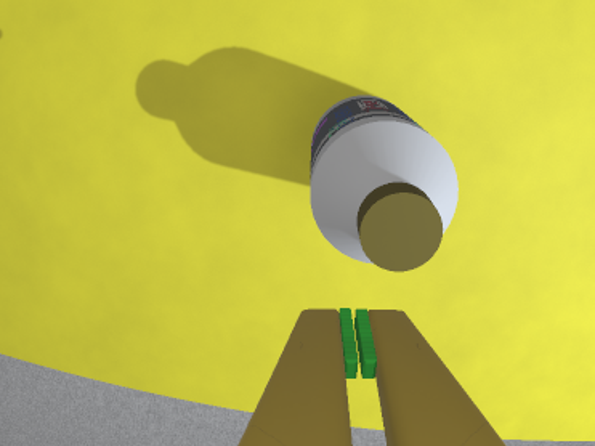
> What's the camera depth reading for the point at (571, 235)? No need to be exact.
around 319 millimeters
> What's the camera depth reading for the point at (353, 421)? No need to be exact.
around 384 millimeters
> What's the camera depth reading for the bottle seen at (380, 178)? No need to be exact.
around 184 millimeters
> What's the camera depth reading for the point at (533, 183)? No need to be exact.
around 307 millimeters
> What's the camera depth reading for the point at (63, 257)? No need to be exact.
around 339 millimeters
